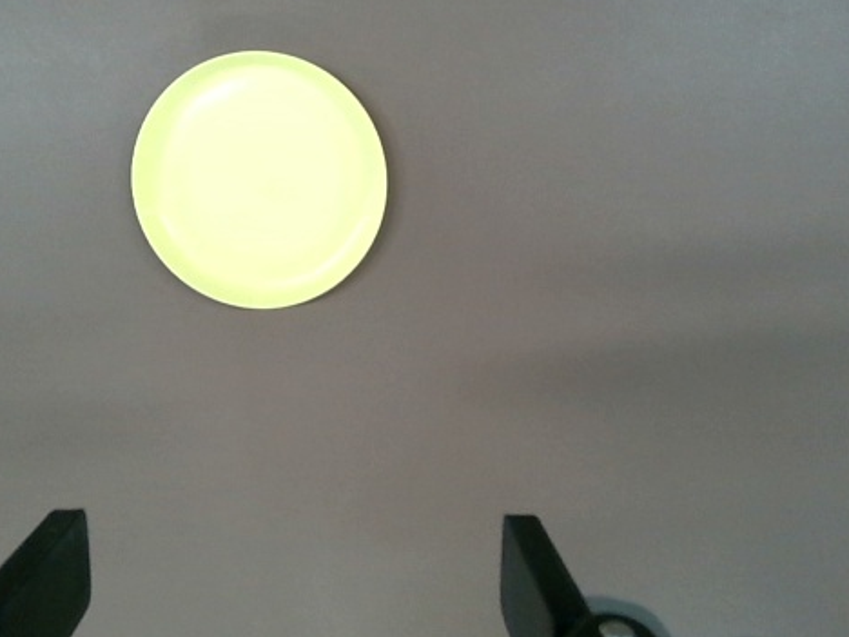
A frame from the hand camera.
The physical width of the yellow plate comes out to 0.185 m.
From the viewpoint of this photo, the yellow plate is 0.516 m away.
